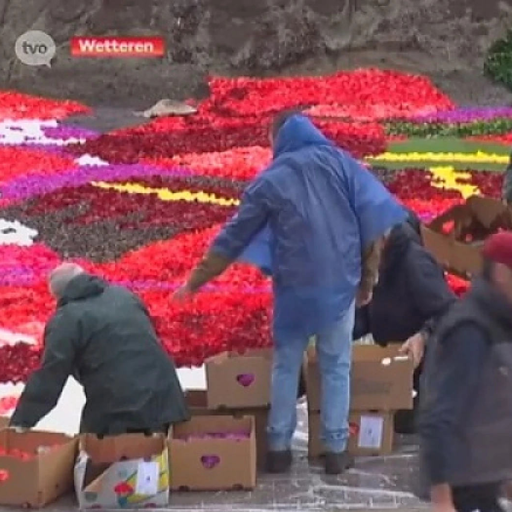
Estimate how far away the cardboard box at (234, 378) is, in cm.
1687.5
